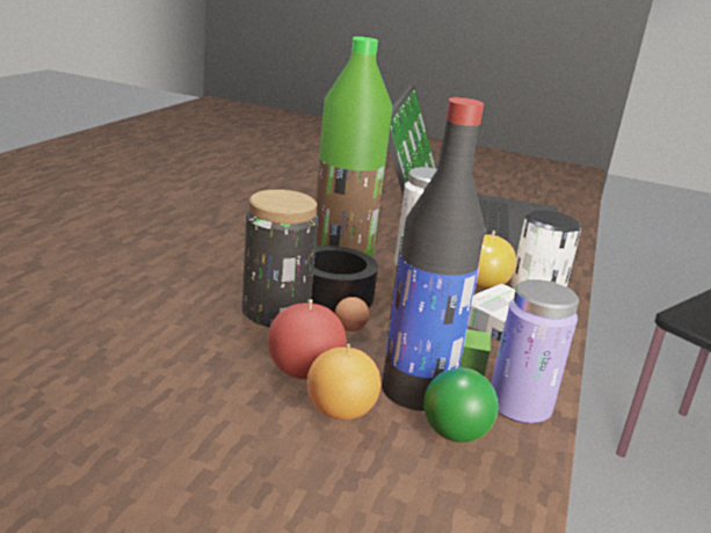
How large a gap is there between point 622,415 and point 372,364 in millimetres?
1860

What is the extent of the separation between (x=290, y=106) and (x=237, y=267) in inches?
40.02

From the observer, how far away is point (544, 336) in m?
0.665

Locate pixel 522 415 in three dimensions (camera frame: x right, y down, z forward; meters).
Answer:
(0.164, 0.146, 0.701)

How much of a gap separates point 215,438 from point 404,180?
0.525 m

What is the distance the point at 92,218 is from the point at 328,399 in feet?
1.955

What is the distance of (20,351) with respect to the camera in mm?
731

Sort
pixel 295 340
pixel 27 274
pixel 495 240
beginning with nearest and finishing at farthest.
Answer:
pixel 295 340
pixel 27 274
pixel 495 240

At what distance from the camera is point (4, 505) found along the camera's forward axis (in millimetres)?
540

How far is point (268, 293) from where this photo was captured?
0.807 metres

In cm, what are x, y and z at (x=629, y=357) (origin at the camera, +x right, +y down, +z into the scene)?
(101.5, 33.7, 264.7)

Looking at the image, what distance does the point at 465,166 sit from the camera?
2.076 ft

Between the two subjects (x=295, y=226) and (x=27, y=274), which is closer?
(x=295, y=226)

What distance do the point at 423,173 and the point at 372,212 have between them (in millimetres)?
93

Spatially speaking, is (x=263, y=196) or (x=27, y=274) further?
(x=27, y=274)

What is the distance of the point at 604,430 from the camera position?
7.233ft

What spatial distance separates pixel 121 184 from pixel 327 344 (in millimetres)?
678

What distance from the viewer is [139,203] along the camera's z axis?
115.4 centimetres

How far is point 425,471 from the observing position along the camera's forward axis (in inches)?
24.78

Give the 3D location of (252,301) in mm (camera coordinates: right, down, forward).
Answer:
(-119, 41, 820)

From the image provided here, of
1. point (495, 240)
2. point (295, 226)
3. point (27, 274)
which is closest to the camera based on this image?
point (295, 226)

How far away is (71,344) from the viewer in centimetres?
75.3

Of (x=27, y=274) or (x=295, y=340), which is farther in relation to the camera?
(x=27, y=274)
